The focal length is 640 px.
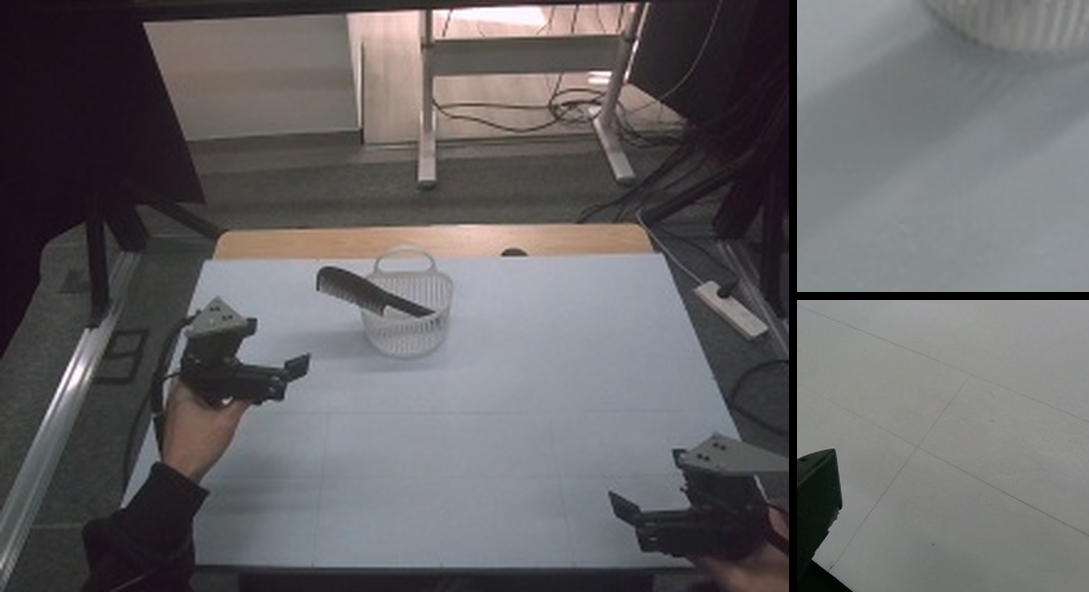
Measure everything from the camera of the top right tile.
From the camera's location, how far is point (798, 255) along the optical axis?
0.24 meters

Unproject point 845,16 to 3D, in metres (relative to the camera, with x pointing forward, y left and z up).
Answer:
(0.303, 0.045, 0.062)

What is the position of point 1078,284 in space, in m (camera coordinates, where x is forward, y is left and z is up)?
(0.235, -0.050, -0.050)

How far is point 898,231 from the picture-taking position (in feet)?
0.80

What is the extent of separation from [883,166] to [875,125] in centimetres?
2.0

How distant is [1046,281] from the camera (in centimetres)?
23.5

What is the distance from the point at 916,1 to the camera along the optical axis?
0.31 meters

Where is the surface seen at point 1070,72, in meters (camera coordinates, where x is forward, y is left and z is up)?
(0.289, -0.058, 0.034)

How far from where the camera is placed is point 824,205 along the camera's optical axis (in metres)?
0.25

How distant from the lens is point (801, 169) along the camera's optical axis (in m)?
0.26

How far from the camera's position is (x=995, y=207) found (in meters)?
0.25

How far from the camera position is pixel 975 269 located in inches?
9.33

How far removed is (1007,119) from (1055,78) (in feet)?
0.11

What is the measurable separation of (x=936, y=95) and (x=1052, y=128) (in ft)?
0.17

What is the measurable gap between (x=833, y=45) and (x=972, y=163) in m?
0.09

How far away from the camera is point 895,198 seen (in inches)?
9.91
